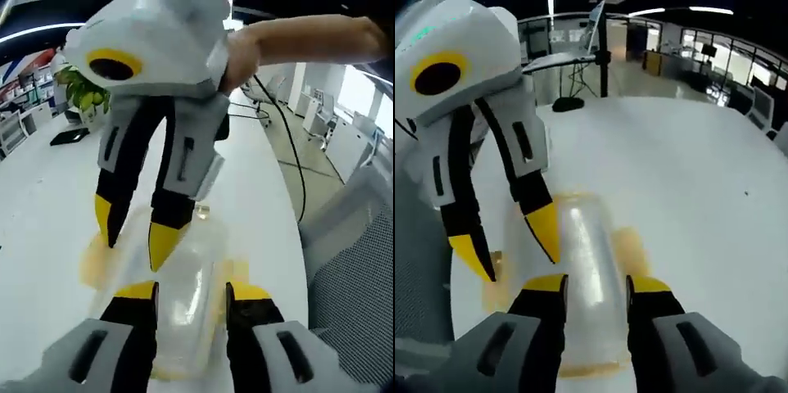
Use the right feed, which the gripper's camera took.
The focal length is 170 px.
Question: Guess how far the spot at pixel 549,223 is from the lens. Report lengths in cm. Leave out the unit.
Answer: 11.1

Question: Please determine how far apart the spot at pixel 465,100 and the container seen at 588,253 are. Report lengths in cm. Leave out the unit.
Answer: 21.0

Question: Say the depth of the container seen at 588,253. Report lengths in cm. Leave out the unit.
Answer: 21.8

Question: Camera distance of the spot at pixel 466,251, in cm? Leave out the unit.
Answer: 9.7

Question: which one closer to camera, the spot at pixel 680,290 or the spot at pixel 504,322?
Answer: spot at pixel 504,322

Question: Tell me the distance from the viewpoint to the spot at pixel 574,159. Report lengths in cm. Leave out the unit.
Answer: 33.3

